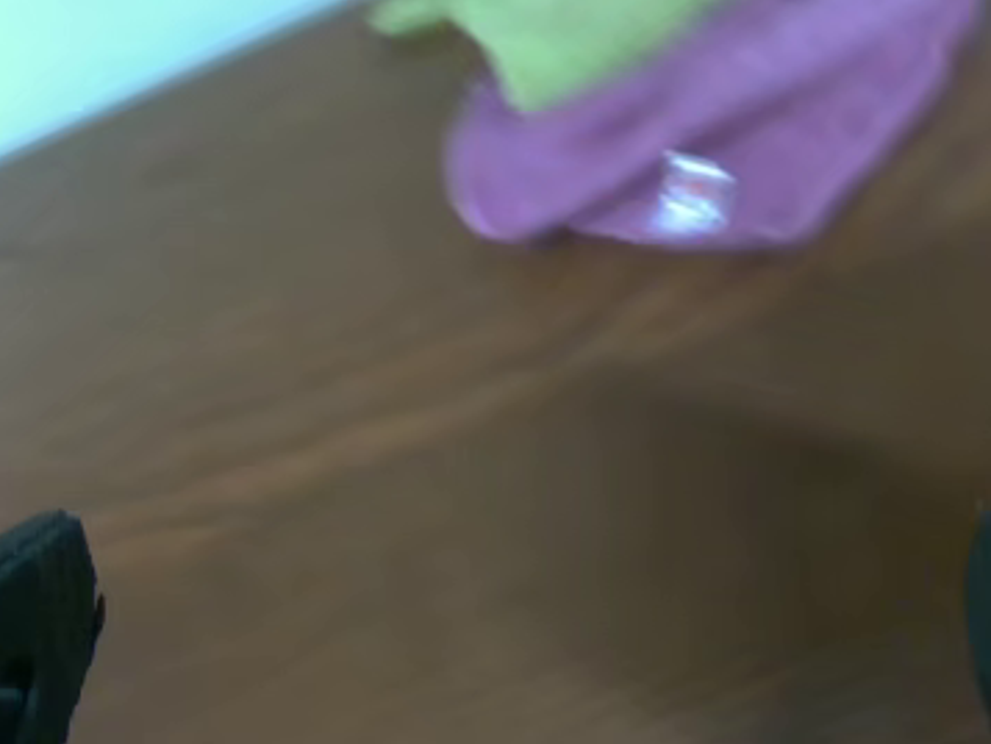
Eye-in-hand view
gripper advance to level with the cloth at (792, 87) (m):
0.270
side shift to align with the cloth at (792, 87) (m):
right 0.104
